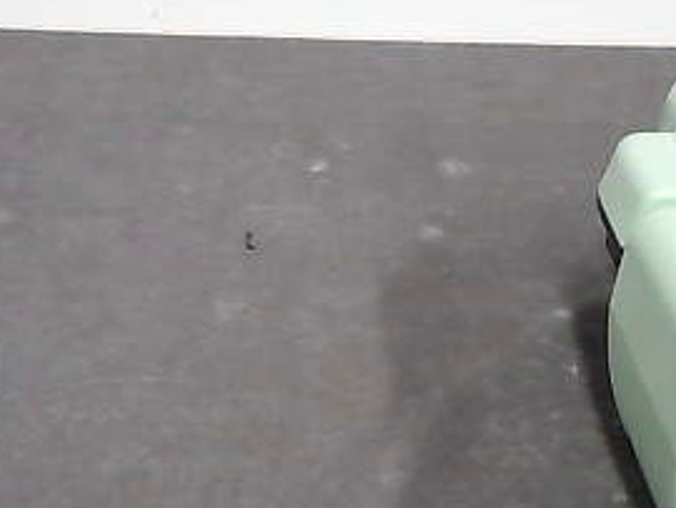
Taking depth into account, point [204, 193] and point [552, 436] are 21.8 cm apart.
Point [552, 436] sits 35.3 cm from the camera.
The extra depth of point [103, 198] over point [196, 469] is 16.7 cm.
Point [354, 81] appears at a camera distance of 65.0 cm.
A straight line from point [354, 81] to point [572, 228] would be 20.5 cm long.
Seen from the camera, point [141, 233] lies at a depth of 47.2 cm.
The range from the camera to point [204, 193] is 51.0 cm.
